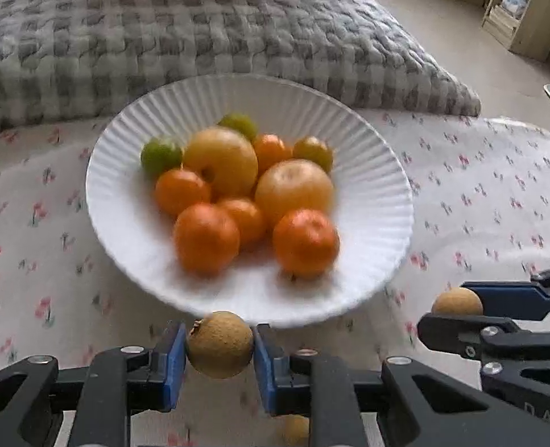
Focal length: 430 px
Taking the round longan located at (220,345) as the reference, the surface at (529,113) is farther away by 46.8 in.
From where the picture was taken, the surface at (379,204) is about 11.1 in away.
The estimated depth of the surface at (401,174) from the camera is 11.4 in.
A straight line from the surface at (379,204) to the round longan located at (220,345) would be 6.9 in long.
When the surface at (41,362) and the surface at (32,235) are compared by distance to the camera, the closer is the surface at (41,362).
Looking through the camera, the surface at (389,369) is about 3.7 in away.
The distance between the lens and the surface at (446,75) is 16.9 in.
